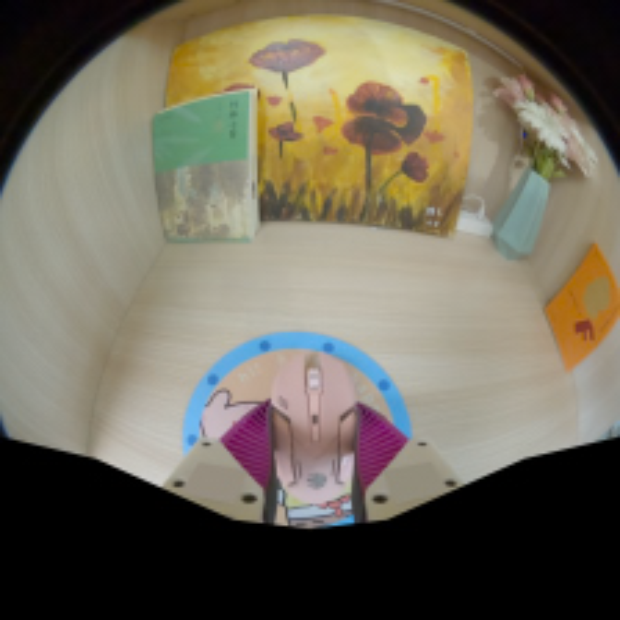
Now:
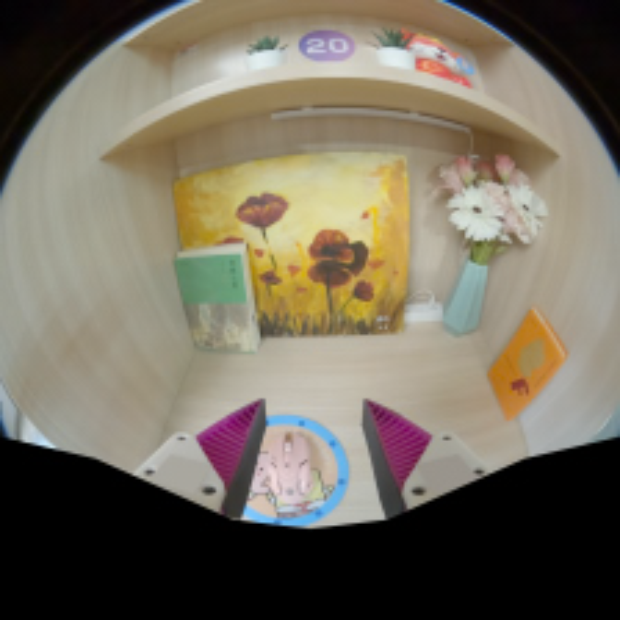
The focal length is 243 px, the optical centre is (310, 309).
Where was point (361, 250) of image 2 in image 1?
[417, 115]
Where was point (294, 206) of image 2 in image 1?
[332, 53]
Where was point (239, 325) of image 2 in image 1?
[230, 195]
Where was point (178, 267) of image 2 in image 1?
[156, 124]
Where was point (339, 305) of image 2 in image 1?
[380, 180]
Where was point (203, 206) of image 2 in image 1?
[206, 58]
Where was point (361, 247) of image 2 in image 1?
[417, 112]
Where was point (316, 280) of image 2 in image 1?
[353, 141]
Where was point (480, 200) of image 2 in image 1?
[544, 115]
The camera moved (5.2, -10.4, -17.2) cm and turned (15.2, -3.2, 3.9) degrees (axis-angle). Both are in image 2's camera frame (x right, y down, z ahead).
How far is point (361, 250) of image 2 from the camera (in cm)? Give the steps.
Match in image 1: (417, 115)
Lens distortion: too large to triangulate
Estimated depth: about 46.5 cm
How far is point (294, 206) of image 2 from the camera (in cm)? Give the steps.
Match in image 1: (332, 53)
Lens distortion: too large to triangulate
Estimated depth: about 43.7 cm
